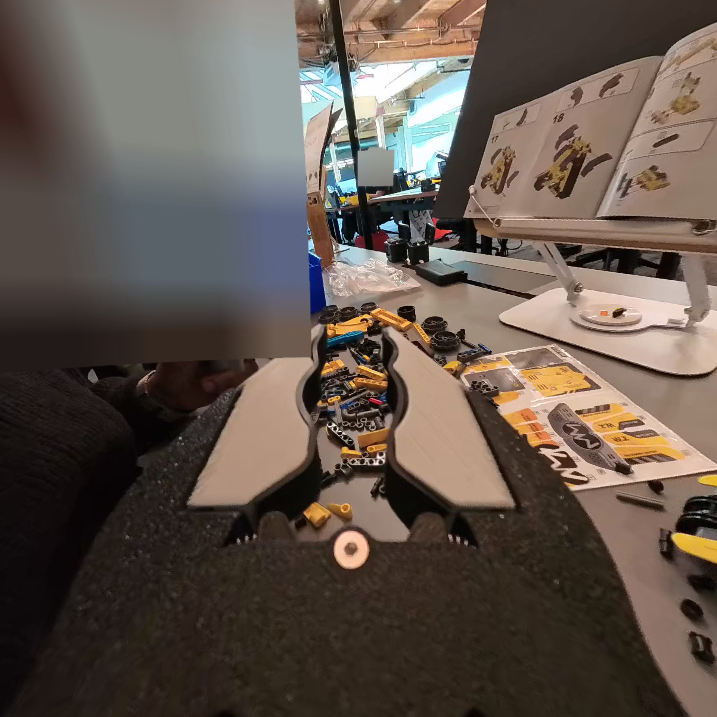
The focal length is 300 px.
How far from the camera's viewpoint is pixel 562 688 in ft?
0.126

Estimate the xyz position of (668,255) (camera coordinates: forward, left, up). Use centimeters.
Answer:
(152.9, -157.6, 52.1)

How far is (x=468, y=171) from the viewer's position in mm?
446

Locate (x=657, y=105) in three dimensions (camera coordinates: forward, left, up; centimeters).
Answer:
(24.2, -24.1, 20.4)

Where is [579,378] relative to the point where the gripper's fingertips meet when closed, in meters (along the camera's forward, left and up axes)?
(0.160, -0.230, -0.035)

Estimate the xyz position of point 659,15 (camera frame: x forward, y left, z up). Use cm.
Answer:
(24.7, -24.7, 28.2)

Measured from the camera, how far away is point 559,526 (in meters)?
0.059

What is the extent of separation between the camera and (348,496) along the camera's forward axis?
9.53 inches

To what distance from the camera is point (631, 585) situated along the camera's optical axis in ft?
0.538

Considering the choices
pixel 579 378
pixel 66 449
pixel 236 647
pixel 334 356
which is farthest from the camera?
pixel 334 356

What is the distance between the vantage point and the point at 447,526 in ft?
0.208

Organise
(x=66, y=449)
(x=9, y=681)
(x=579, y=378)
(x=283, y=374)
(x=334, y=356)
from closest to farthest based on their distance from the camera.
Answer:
(x=283, y=374)
(x=9, y=681)
(x=66, y=449)
(x=579, y=378)
(x=334, y=356)

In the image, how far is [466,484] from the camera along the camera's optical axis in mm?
67

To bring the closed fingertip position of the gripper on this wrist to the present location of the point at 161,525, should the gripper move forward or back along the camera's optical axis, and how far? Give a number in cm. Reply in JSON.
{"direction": "back", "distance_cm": 9.4}

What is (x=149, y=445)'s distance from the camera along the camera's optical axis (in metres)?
0.337

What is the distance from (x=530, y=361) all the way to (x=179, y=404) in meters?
0.392

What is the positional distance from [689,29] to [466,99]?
27.6 cm

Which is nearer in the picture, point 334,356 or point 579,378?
point 579,378

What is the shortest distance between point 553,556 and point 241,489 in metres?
0.062

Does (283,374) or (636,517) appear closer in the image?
(283,374)

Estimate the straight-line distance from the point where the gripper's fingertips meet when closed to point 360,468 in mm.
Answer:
153

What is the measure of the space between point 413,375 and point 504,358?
0.309 meters

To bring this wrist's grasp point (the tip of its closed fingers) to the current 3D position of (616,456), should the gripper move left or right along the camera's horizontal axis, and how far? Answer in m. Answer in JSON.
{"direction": "right", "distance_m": 0.198}

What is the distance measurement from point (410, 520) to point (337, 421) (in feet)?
0.823

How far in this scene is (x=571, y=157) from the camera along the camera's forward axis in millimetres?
306

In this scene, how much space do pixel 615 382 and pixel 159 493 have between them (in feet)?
1.239

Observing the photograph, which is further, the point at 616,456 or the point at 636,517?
the point at 616,456
